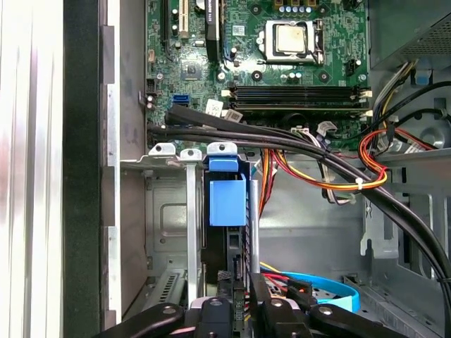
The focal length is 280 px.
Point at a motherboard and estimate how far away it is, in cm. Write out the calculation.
Location: (280, 63)
Edges: (146, 69), (366, 69)
Size in pixels = 366 - 146 = 220 px
Actual size: about 24.4 cm
Distance from the camera = focal length * actual size / size in pixels = 280 * 24.4 / 220 = 31.1 cm
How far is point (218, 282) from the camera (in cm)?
15.8
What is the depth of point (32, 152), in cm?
31.3
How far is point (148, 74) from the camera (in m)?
0.30
